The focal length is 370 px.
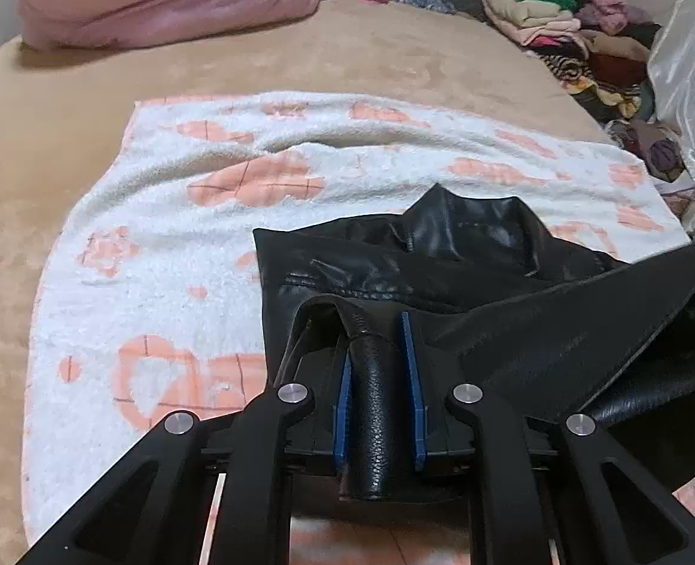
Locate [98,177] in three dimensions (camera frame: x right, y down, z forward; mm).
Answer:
(-298, -112, 352)

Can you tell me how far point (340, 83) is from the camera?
0.594 metres

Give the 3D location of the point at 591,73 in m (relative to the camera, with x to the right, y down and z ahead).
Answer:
(1.146, -0.958, 1.251)

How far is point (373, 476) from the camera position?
0.075 metres

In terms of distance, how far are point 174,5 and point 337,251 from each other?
71.0 centimetres

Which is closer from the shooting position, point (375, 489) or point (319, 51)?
point (375, 489)

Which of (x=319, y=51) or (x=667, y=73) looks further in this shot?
(x=667, y=73)

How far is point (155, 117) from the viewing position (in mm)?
422

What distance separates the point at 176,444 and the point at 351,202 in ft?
1.164

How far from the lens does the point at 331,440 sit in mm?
71

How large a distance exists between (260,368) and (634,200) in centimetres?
71.5

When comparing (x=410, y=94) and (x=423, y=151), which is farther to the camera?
(x=410, y=94)

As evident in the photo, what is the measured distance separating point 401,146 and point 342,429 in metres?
0.465

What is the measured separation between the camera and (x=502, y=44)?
1.155m

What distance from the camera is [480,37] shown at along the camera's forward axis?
3.735 ft

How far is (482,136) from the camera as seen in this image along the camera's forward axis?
1.780ft

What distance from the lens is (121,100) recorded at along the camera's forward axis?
1.503 ft

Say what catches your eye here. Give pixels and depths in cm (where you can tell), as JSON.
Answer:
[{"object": "fluffy white blanket", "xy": [168, 224], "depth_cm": 32.5}, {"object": "bed", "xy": [49, 111]}, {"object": "black leather jacket", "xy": [438, 266], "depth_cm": 31.0}]
